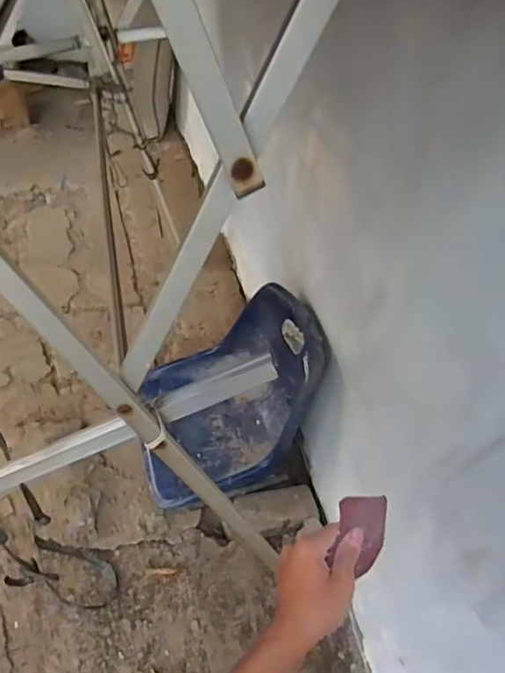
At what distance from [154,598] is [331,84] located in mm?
1231

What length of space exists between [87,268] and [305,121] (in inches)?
41.93

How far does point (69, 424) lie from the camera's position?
1.512m

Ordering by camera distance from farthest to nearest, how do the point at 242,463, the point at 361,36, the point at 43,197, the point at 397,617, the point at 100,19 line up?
the point at 43,197 > the point at 100,19 > the point at 242,463 > the point at 397,617 > the point at 361,36

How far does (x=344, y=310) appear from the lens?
118.1 cm

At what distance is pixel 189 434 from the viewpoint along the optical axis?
1.450 m

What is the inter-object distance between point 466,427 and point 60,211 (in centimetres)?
196.3

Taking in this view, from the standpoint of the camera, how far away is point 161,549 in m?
1.344

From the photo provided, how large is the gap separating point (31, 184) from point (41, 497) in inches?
60.86

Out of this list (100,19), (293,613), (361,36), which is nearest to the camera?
(293,613)

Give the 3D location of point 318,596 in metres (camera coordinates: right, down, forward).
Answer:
(0.057, 0.225, 0.437)

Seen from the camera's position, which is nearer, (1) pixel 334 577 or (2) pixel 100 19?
(1) pixel 334 577

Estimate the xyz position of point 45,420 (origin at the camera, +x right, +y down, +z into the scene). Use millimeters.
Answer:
(-614, 250, 1525)

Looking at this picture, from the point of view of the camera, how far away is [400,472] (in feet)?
3.397

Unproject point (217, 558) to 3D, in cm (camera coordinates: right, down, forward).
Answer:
(-9.2, 59.4, 135.0)

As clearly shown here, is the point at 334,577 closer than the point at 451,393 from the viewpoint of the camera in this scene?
Yes

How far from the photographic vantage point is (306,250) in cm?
144.9

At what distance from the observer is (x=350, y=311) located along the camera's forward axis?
3.765 ft

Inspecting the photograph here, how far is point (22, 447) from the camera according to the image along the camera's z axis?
1421 mm

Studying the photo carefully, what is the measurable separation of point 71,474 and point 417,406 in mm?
952

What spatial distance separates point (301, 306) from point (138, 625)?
896 mm

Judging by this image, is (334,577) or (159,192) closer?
(334,577)

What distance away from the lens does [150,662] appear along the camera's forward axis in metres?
1.193
